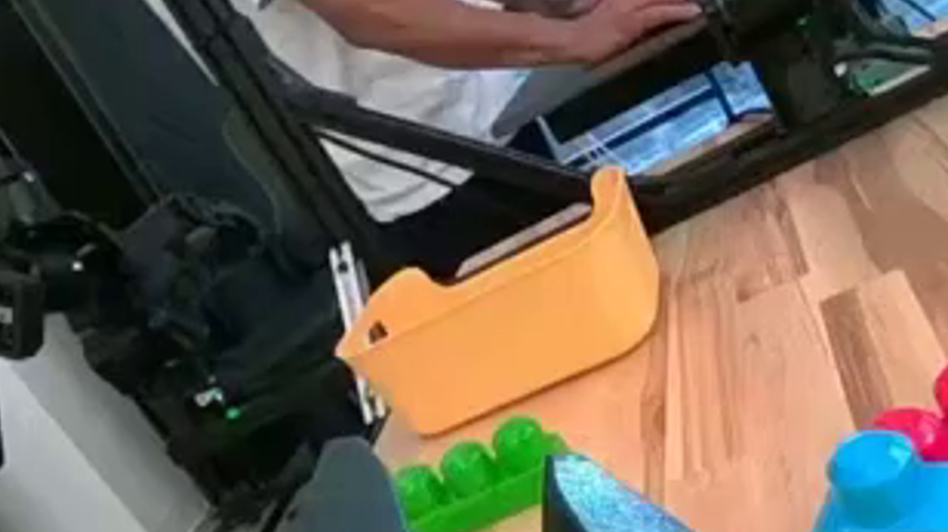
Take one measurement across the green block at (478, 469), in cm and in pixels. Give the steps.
Real size: about 4.2 cm
Opposite edges: (467, 443), (501, 519)
Size in pixels = sqrt((501 - 467)^2 + (519 - 443)^2) = 83 px
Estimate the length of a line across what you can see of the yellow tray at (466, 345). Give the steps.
Real size: about 19.3 cm
Opposite edges: (369, 383), (647, 244)
Size in pixels = sqrt((647 - 369)^2 + (383 - 244)^2) = 311 px
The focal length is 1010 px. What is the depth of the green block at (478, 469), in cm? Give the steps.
Distance from the camera = focal length * real size / size in pixels = 1010 * 4.2 / 83 = 51.1 cm
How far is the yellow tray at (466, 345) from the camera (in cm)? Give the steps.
Distance from the camera = focal length * real size / size in pixels = 1010 * 19.3 / 311 = 62.7 cm
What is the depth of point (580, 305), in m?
0.583
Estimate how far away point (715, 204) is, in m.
0.747
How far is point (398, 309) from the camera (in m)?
0.740
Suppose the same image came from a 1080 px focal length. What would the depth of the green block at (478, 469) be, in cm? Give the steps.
Distance from the camera = focal length * real size / size in pixels = 1080 * 4.2 / 83 = 54.7 cm
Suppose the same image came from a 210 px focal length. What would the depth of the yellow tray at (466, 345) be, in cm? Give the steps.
Distance from the camera = focal length * real size / size in pixels = 210 * 19.3 / 311 = 13.0 cm
